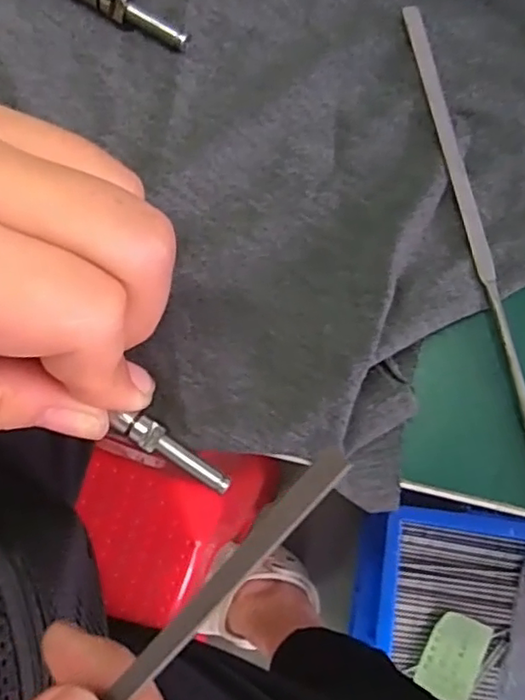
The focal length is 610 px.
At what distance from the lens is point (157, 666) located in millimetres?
140

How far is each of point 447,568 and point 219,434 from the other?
0.64 m

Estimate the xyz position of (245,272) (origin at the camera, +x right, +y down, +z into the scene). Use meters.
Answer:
(-0.004, -0.020, 0.158)

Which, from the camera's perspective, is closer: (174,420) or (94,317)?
(94,317)

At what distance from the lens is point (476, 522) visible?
2.179 feet

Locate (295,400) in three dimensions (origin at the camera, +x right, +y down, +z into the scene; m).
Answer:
(0.008, 0.012, 0.145)

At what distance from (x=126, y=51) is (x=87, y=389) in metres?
0.10

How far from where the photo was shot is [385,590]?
2.155 feet

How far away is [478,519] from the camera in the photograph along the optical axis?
26.13 inches

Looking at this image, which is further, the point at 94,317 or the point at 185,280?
the point at 185,280

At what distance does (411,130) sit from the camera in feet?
0.54

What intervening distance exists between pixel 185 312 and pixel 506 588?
2.225 feet

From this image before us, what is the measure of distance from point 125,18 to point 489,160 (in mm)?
108

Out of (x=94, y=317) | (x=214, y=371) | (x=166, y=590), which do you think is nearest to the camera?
(x=94, y=317)

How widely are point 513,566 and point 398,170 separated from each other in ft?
2.15

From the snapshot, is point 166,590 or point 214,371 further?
point 166,590

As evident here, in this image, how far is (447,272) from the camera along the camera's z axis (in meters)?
0.15

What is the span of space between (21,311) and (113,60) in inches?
3.84

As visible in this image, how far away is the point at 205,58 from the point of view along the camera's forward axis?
16.8cm

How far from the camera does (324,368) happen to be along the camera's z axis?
0.474ft

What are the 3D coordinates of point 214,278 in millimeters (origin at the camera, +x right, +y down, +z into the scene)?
(-12, -18, 157)

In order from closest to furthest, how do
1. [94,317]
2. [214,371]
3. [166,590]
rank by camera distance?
[94,317]
[214,371]
[166,590]

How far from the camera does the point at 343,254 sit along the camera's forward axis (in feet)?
0.51
